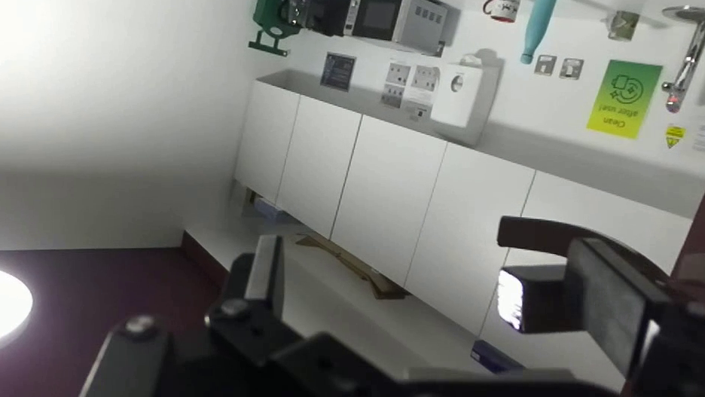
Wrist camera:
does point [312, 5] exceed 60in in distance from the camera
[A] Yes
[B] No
[A] Yes
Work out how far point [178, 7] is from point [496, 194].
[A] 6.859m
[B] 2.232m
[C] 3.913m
[B] 2.232m
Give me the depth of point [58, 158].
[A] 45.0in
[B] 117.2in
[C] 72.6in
[B] 117.2in
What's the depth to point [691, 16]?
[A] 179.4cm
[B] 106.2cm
[A] 179.4cm
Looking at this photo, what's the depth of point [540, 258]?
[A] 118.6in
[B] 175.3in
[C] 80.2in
[C] 80.2in
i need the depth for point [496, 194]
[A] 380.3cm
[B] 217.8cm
[B] 217.8cm
